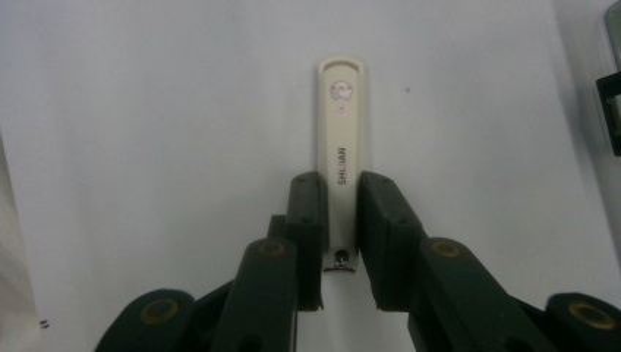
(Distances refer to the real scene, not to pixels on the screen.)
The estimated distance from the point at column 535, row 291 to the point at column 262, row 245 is 4.0 inches.
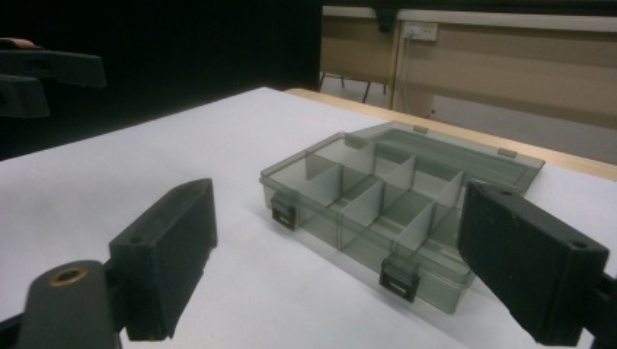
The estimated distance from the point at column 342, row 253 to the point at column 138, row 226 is 8.5 inches.
